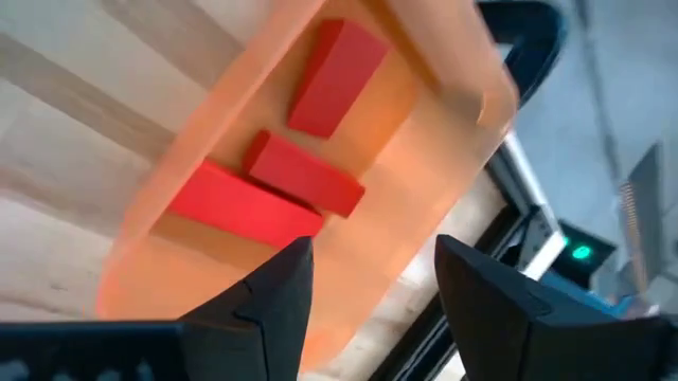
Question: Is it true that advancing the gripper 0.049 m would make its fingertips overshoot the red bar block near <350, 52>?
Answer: no

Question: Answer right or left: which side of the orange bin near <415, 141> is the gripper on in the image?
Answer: left

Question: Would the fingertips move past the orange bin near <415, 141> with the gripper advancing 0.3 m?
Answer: yes

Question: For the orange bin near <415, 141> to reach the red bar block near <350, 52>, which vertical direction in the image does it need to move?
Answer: up

